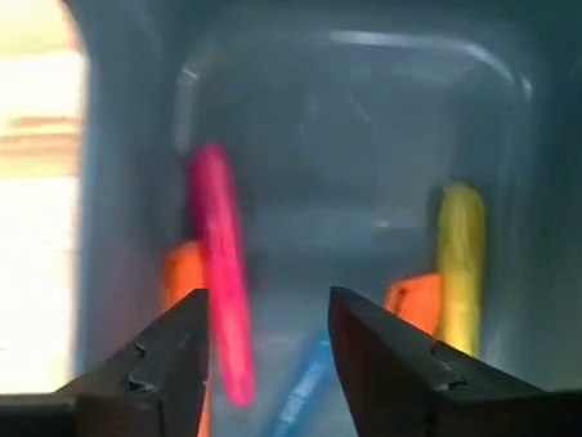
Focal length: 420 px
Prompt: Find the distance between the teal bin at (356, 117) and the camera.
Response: 14.0 cm.

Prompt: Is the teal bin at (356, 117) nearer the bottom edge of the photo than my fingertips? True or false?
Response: False.

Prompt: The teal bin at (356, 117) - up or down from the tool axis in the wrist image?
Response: Up.

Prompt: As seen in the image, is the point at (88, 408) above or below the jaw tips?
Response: Below.

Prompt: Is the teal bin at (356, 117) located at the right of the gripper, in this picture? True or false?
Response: True.

